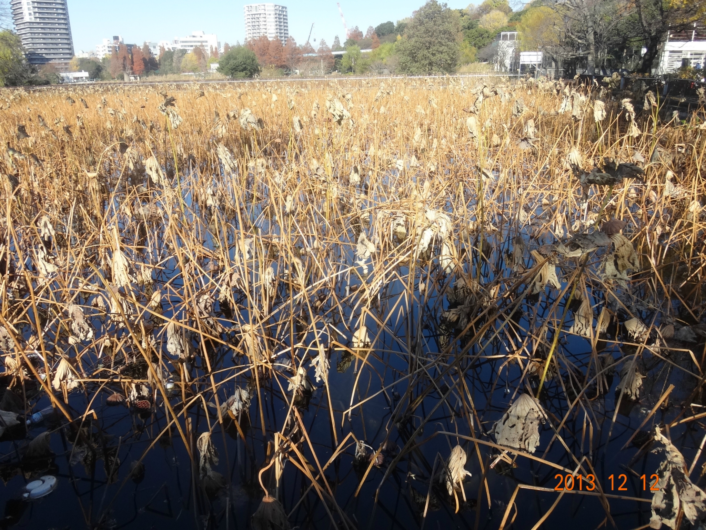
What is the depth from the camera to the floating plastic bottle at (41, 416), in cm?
172.3
